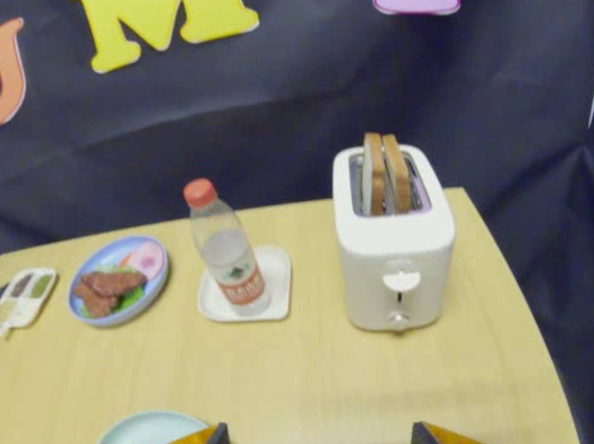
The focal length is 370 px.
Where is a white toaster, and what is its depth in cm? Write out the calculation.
Location: (395, 246)
Edge pixels: (339, 242), (454, 232)
Span in pixels = √((454 - 339)² + (242 - 232)²) = 115 px
Actual span ≈ 11.3 cm
Depth = focal length · actual span / span in pixels = 370 · 11.3 / 115 = 36.4 cm
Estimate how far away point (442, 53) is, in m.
0.530
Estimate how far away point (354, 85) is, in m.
0.586
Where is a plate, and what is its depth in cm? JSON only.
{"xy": [148, 429], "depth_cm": 36.5}
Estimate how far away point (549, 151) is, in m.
0.656
